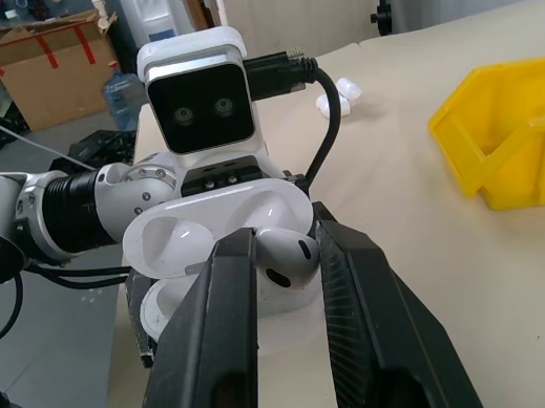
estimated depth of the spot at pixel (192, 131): 18.9 cm
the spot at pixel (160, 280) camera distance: 11.4 cm
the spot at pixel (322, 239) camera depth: 9.6 cm
